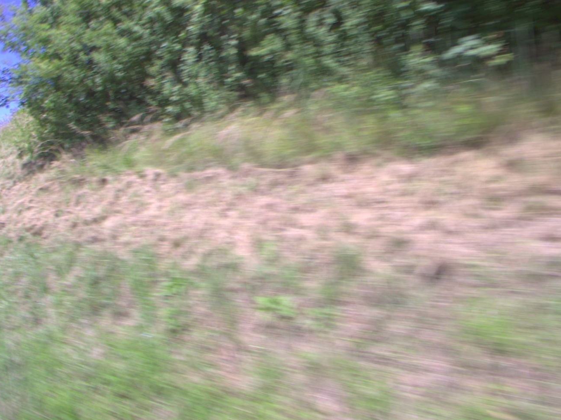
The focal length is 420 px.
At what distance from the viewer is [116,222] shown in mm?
4267

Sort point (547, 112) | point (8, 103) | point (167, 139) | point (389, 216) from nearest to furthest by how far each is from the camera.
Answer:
point (389, 216) < point (547, 112) < point (167, 139) < point (8, 103)

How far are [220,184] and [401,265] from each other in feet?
7.33

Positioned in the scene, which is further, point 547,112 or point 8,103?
point 8,103

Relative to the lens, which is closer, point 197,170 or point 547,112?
point 547,112

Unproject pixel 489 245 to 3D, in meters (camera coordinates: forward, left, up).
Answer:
(2.58, -1.23, -0.20)

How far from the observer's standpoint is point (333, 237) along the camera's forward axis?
307 centimetres

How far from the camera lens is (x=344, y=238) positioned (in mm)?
2989

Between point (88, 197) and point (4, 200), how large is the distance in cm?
223

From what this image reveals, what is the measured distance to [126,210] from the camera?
4.62m

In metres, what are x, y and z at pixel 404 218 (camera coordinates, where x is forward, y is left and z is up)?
(2.97, -0.84, -0.05)

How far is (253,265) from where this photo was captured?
306 centimetres

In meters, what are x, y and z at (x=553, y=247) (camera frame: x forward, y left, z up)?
(2.49, -1.53, -0.20)

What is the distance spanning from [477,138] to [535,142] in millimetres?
379

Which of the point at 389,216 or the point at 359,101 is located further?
the point at 359,101

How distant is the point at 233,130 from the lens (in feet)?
14.5

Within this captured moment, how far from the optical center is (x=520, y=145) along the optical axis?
3.32m

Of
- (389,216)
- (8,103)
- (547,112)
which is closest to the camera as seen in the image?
(389,216)

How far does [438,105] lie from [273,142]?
1.45 metres

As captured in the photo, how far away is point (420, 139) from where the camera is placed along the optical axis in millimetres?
3606

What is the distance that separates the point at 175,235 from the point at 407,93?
2.55 metres

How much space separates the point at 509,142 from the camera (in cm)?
340

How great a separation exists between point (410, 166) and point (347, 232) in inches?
35.9
